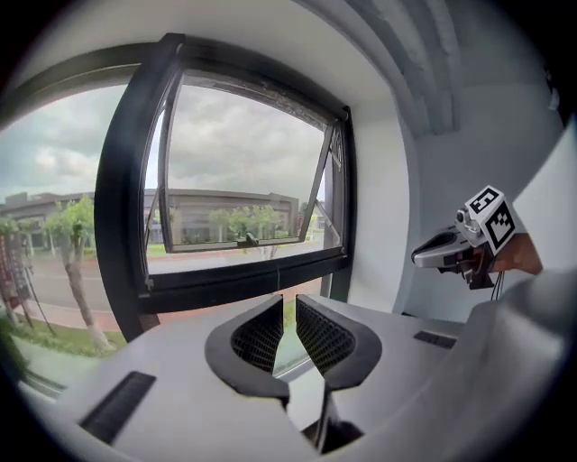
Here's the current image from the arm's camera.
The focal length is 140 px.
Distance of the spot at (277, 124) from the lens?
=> 22.1 in
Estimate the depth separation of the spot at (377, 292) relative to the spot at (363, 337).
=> 20.2 in
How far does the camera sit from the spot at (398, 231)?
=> 19.3 in
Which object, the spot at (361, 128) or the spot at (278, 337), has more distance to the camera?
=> the spot at (361, 128)
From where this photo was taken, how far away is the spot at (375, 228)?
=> 22.9 in
